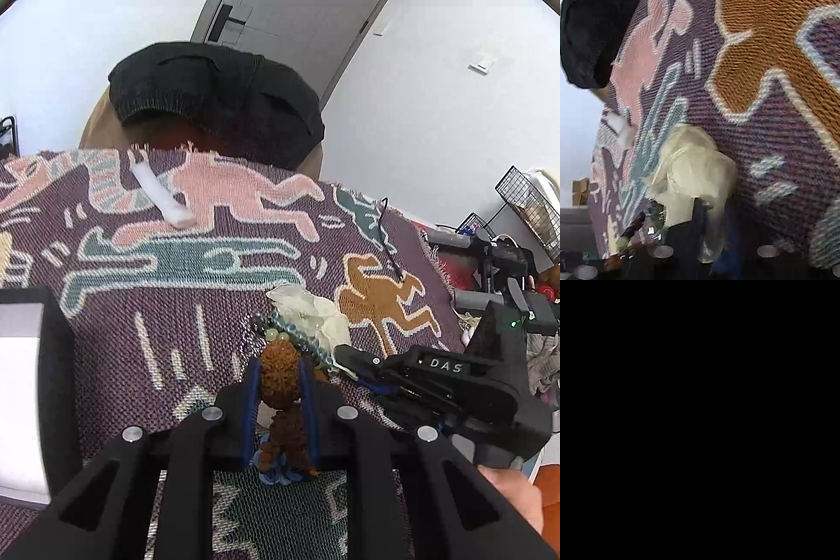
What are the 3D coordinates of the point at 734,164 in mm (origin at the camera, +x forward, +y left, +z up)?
(133, -19, -13)

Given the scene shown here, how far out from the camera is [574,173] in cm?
238.4

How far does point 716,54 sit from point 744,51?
1.13 inches

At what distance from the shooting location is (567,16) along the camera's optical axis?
1.473 feet

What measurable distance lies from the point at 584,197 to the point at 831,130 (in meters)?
2.830

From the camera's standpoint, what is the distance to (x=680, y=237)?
0.091 metres

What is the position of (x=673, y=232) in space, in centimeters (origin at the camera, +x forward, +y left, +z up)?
(9.5, 1.1, -3.7)

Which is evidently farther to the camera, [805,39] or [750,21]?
[750,21]

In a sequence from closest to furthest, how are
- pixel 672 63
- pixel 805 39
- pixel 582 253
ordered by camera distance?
pixel 805 39
pixel 672 63
pixel 582 253

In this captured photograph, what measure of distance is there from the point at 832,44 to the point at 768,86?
0.040m

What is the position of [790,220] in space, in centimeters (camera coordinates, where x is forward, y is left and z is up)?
(10.0, -3.9, -3.5)

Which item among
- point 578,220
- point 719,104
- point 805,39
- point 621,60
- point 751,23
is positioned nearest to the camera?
point 805,39

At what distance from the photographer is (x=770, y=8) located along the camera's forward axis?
0.117 m

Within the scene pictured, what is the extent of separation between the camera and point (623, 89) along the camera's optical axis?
1.101 ft

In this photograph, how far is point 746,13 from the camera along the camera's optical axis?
0.135m

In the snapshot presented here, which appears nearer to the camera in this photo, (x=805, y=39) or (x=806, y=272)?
(x=806, y=272)

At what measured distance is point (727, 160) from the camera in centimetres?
13.2

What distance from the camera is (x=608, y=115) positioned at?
38.8cm

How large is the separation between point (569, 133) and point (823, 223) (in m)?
2.220

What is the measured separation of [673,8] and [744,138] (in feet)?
0.589

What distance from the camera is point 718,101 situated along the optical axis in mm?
154

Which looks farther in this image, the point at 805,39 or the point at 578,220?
the point at 578,220

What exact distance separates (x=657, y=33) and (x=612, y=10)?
0.266 m
